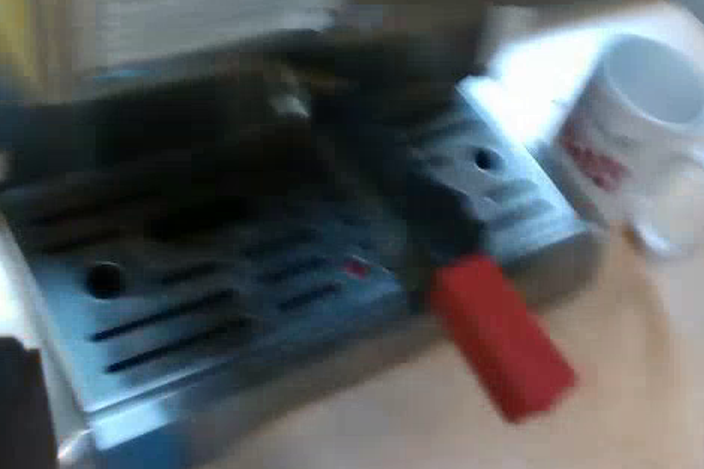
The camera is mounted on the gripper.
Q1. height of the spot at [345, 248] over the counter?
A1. It's 5.6 centimeters up.

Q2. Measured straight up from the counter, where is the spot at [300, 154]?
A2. Its height is 5.6 centimeters.

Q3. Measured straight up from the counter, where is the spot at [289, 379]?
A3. Its height is 4.4 centimeters.

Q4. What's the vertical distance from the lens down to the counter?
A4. It's 39.5 centimeters up.

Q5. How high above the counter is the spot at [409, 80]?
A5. Its height is 6.2 centimeters.

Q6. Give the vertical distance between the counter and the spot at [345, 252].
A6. Its height is 5.6 centimeters.

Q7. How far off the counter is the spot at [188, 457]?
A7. Its height is 1.9 centimeters.

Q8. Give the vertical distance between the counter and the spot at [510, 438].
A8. It's 0.0 centimeters up.

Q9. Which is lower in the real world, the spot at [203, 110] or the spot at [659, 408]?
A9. The spot at [659, 408] is lower.

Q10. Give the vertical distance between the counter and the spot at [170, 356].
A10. Its height is 5.6 centimeters.

